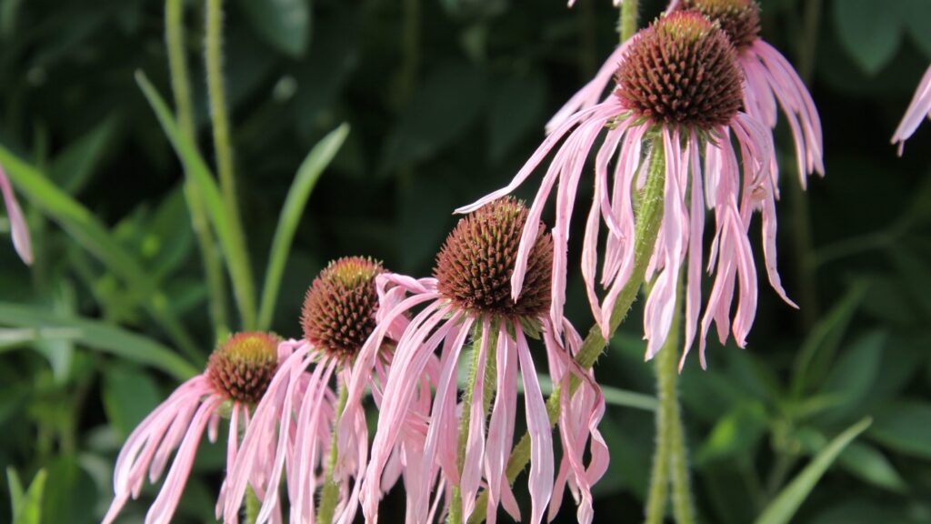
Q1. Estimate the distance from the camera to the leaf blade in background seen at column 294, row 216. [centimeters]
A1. 55.9

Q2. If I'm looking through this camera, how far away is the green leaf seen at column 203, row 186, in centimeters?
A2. 55.3

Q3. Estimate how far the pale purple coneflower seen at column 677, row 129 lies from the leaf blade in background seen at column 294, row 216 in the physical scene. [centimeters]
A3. 19.7

